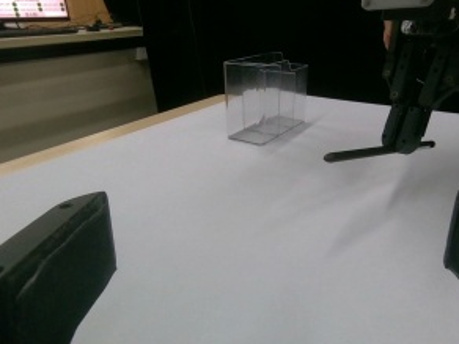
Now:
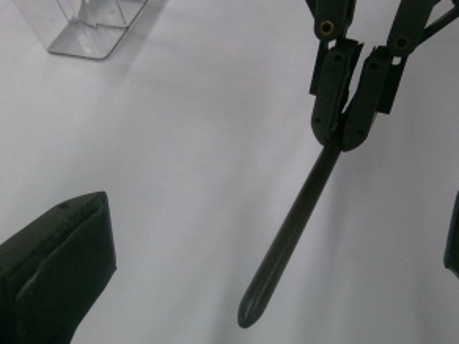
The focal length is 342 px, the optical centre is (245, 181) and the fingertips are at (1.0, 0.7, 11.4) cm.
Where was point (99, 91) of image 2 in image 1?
[254, 158]
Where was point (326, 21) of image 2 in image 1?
[394, 91]
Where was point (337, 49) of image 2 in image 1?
[397, 104]
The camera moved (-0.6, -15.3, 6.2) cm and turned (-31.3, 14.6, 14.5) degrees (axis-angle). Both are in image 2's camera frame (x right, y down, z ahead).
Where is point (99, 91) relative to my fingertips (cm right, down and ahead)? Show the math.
Same point in image 1: (254, 158)
Lens distortion: small
With the camera's turn undone = (254, 158) rotated by (31.3, -14.6, -14.5) degrees = (120, -52)
Shift in y = -52 - 91 = -143 px
Pixels from centre = -52 - 181 = -233 px
Depth = (focal length * move down - pixels from centre * move ahead) / shift = (342 * (-15.3) - (-233) * 6.2) / (-143) = (-5232.6 - (-1444.6)) / (-143) = -3788 / (-143) = 26.5 cm
Right of the camera = (x - centre x) * depth / focal length = (99 - 245) * 26.5 / 342 = -11.3 cm
Down from the camera = (y - centre y) * depth / focal length = (91 - 181) * 26.5 / 342 = -7.0 cm
From the fingertips = (right, down, depth) - fingertips = (-11.3, -7.0, 26.5) - (1.0, 0.7, 11.4) = (-12.3, -7.7, 15.1) cm
If I closed now, would that point be between the fingertips? no
